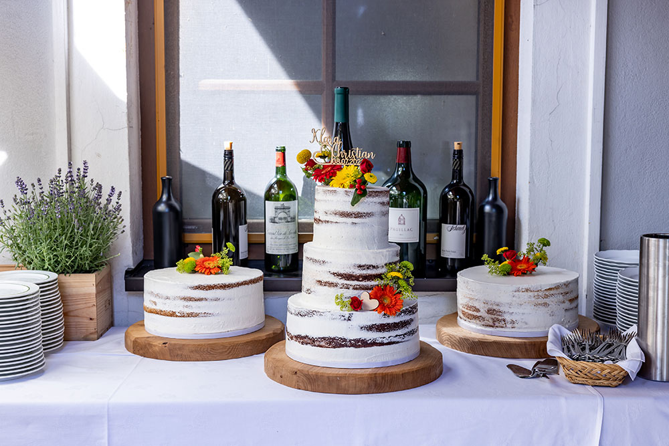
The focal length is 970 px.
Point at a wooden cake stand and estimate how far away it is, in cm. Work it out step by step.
Position in the image: (353, 376)
Edges: (265, 372), (440, 373)
Size in the image = sqrt((440 - 265)^2 + (373 - 372)^2) = 175 px
Real size: about 38.8 cm
Depth = focal length * real size / size in the image = 970 * 38.8 / 175 = 215.1 cm
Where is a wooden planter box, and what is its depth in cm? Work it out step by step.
Position in the image: (86, 304)
Edges: (83, 340), (89, 273)
Size in the image = sqrt((89 - 83)^2 + (340 - 273)^2) = 67 px
Real size: about 17.4 cm
Depth = focal length * real size / size in the image = 970 * 17.4 / 67 = 251.9 cm
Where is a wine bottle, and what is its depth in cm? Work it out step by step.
Position in the image: (407, 210)
Edges: (401, 141), (415, 276)
Size in the image = sqrt((415 - 401)^2 + (276 - 141)^2) = 136 px
Real size: about 37.7 cm
Depth = focal length * real size / size in the image = 970 * 37.7 / 136 = 268.9 cm
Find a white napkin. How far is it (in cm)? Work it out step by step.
Position in the image: (625, 364)
Edges: (548, 338), (644, 359)
Size in the image = sqrt((644 - 548)^2 + (359 - 338)^2) = 98 px
Real size: about 22.5 cm
Depth = focal length * real size / size in the image = 970 * 22.5 / 98 = 222.7 cm
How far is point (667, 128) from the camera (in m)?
2.734
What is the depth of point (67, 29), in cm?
265.5
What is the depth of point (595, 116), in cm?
270.1
